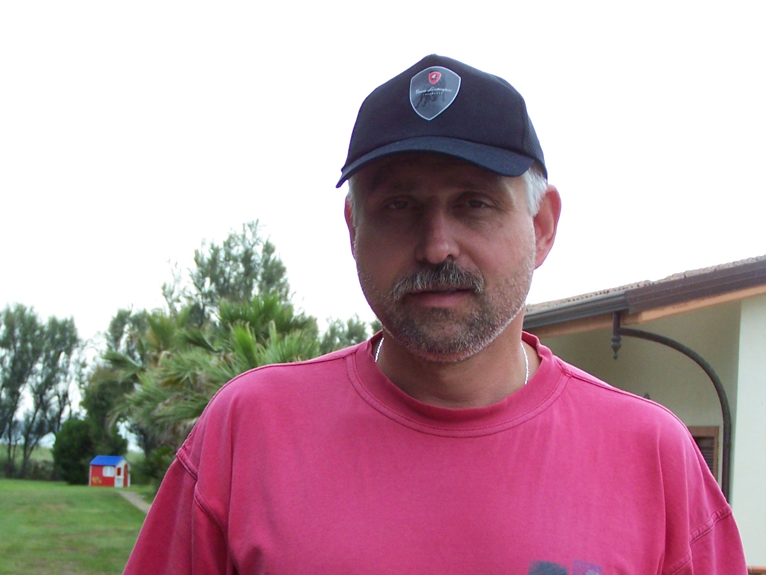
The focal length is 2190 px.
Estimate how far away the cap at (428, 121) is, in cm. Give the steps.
Edge pixels: (341, 168), (544, 157)
True span ≈ 17.2 cm
Span in pixels = √((544 − 341)² + (168 − 157)²) = 203 px
Depth = focal length × true span / span in pixels = 2190 × 17.2 / 203 = 185.6 cm
